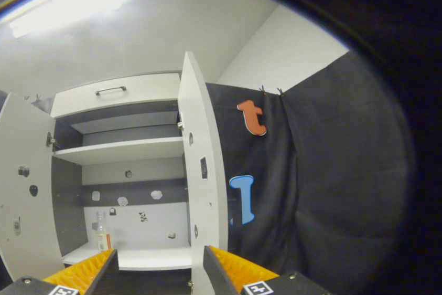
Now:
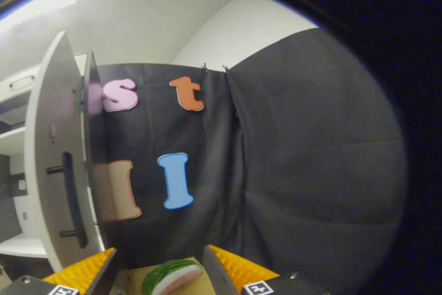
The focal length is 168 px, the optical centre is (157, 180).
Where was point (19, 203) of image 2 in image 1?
[89, 213]
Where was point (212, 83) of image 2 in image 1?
[270, 107]
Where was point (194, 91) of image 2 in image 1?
[258, 115]
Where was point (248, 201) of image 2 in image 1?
[297, 220]
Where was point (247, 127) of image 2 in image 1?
[301, 152]
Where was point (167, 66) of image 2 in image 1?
[231, 88]
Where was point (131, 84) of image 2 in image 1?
hidden
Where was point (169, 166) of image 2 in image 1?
[238, 186]
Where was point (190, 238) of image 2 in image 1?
[246, 252]
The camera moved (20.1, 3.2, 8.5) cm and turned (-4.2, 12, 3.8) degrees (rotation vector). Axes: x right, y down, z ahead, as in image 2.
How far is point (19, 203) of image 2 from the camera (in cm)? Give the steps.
Same point in image 1: (89, 213)
Lens distortion: too large to triangulate
Depth by eye ≈ 60.9 cm
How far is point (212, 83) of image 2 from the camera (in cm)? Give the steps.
Same point in image 1: (270, 107)
Lens distortion: too large to triangulate
Depth by eye ≈ 90.3 cm
